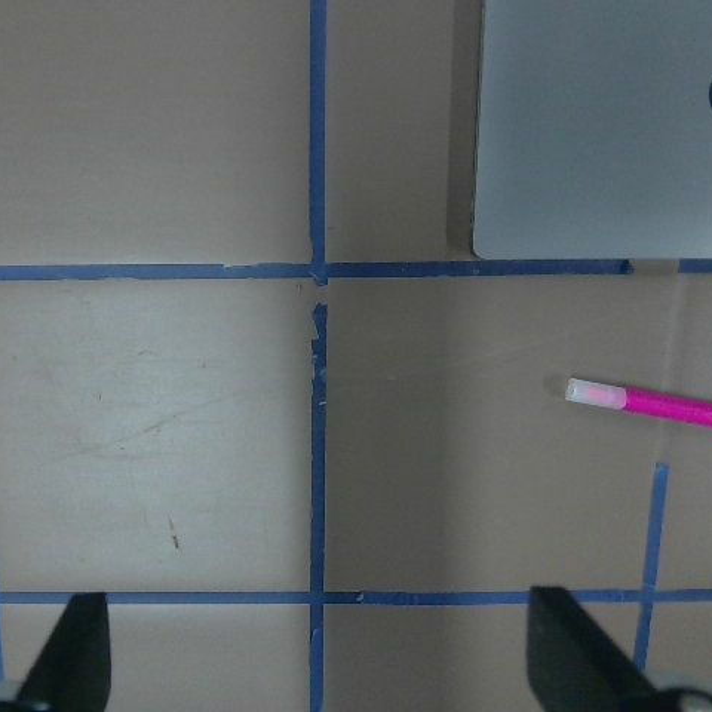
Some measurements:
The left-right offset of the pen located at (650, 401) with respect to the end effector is 250 mm to the right.
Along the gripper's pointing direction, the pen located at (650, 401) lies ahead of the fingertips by 311 mm.
